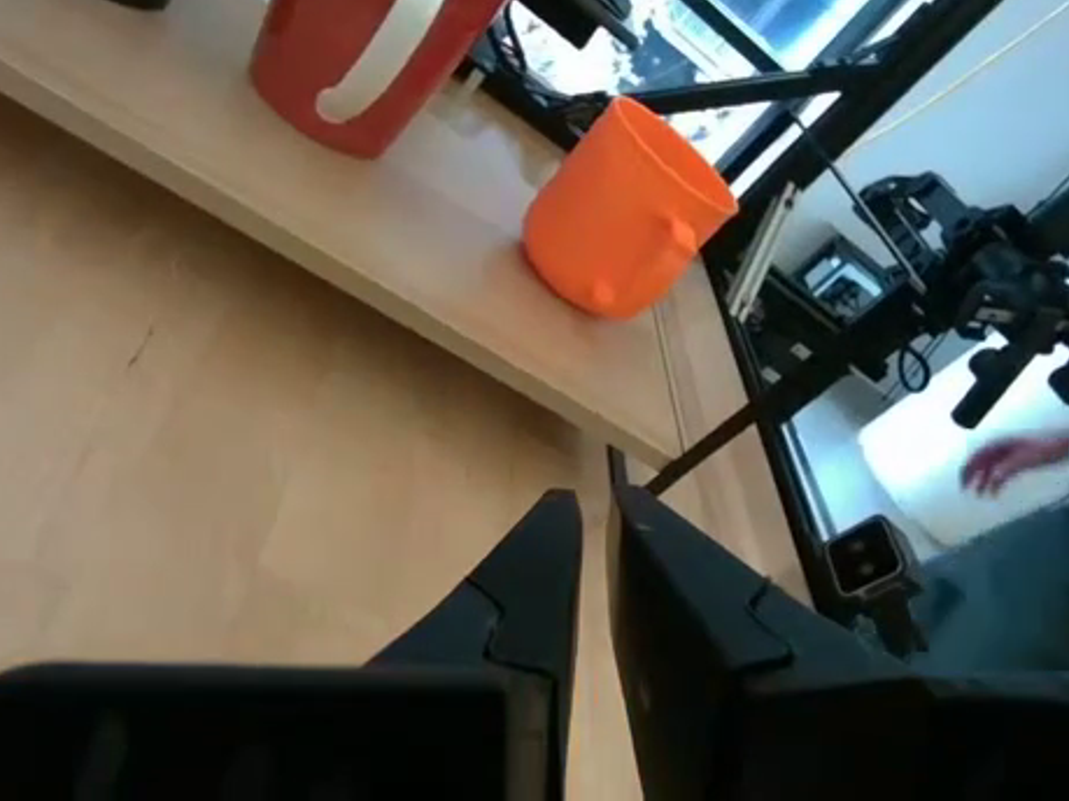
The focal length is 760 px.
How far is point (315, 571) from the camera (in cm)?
26.6
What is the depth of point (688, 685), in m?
0.07
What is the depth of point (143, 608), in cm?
22.0
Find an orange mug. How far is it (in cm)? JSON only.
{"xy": [636, 203], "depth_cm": 38.6}
